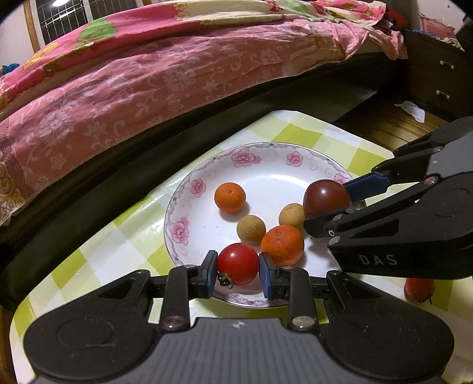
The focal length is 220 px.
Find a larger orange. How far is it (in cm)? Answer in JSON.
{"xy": [282, 244], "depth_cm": 16.6}
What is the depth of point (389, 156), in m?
0.251
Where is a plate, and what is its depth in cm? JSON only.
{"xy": [204, 169], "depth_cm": 24.4}
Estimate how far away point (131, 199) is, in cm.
26.1
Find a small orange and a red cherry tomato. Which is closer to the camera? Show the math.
Small orange: pixel (229, 196), depth ≈ 21.2 cm
Red cherry tomato: pixel (237, 263), depth ≈ 14.0 cm
Depths: 14.0 < 21.2
Answer: red cherry tomato
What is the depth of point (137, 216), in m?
0.241
